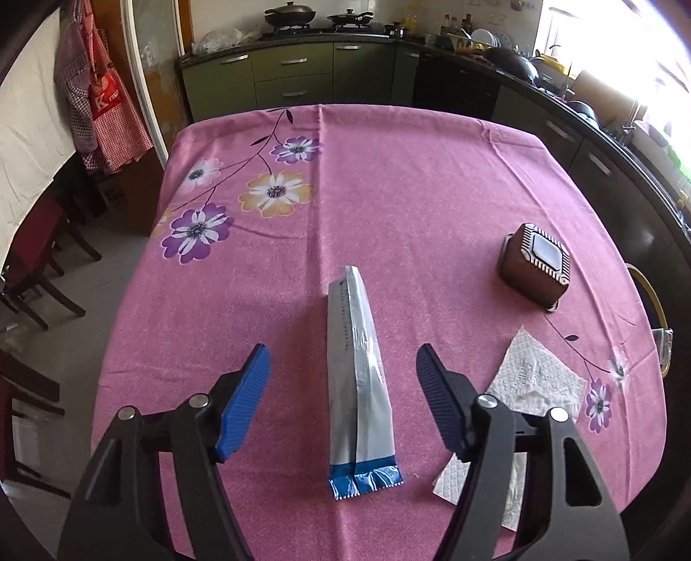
* **the pink tablecloth located at (432, 206) z distance from camera:** 23.5cm
* **distance from camera to the spot at (303, 412):** 13.6cm
* **estimated 3D distance, the white paper napkin located at (536, 384) to the pink tablecloth located at (432, 206):** 17.9cm
* **the brown plastic box located at (536, 263) depth from viewpoint:** 16.7cm
* **spatial distance the spot at (198, 99) to the brown plastic box located at (536, 263):** 168.5cm
